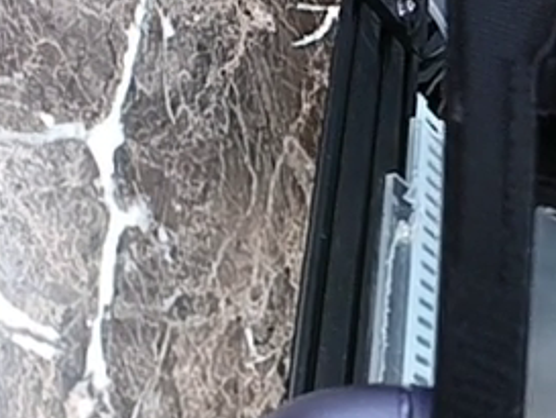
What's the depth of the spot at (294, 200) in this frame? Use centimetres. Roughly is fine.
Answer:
Its depth is about 31 centimetres.
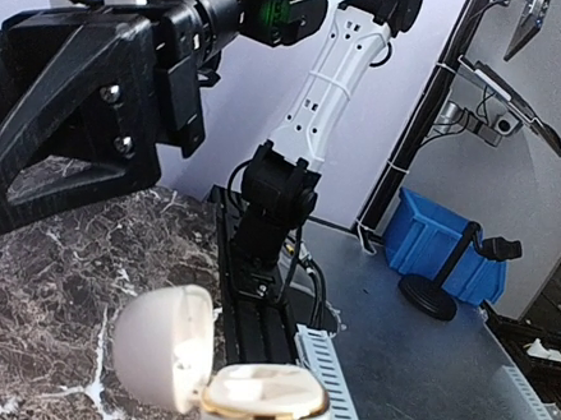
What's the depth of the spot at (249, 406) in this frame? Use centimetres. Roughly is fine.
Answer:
Its depth is about 6 centimetres.
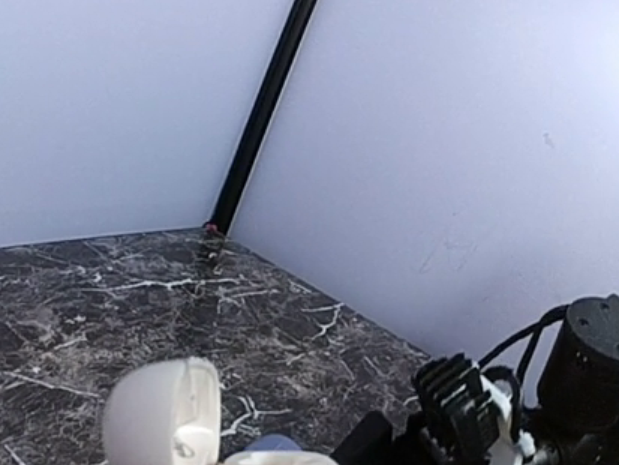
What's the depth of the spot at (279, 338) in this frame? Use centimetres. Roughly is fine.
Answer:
Its depth is about 64 centimetres.
